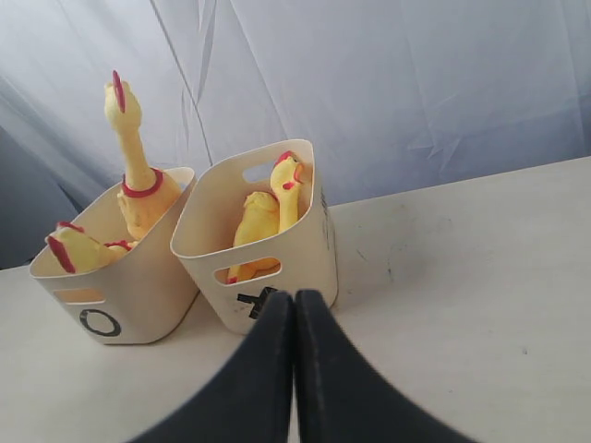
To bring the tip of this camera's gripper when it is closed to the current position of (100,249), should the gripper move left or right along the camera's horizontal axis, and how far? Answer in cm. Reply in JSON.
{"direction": "left", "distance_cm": 22.1}

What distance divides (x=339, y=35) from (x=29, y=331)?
69.9 cm

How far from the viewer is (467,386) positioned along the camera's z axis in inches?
16.74

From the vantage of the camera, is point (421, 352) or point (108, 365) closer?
point (421, 352)

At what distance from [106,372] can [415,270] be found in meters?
0.425

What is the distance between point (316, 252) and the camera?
52.0 cm

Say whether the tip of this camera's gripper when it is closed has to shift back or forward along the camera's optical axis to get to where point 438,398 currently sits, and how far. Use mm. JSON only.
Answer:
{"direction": "forward", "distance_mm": 304}

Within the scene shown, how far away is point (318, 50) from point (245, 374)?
73.4 centimetres

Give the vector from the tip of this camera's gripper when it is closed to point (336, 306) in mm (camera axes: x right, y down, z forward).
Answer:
(52, 96, 447)

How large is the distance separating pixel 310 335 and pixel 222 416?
0.099 ft

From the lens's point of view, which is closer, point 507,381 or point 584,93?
point 507,381

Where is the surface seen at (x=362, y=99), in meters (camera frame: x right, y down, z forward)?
(0.119, -0.179, 0.790)

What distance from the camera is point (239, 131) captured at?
2.898ft

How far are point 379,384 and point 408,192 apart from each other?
2.223ft

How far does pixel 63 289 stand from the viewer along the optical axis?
22.73 inches

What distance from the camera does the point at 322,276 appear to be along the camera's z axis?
0.541m

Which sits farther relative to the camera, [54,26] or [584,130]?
[54,26]

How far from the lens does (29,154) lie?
1.077m

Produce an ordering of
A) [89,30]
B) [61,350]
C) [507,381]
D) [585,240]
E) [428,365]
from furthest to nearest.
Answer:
[89,30] > [61,350] > [585,240] > [428,365] > [507,381]

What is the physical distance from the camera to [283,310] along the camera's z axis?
0.335ft

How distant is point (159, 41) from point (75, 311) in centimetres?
47.4

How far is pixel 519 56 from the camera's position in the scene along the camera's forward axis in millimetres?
699

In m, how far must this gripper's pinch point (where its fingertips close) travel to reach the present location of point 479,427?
0.350

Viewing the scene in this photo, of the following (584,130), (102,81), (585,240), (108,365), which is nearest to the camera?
(585,240)

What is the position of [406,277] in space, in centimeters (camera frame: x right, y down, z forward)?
(14.1, 9.3, 57.0)

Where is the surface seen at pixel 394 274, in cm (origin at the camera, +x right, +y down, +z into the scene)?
(12.9, 9.2, 58.1)

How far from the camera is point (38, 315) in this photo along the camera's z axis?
2.585 ft
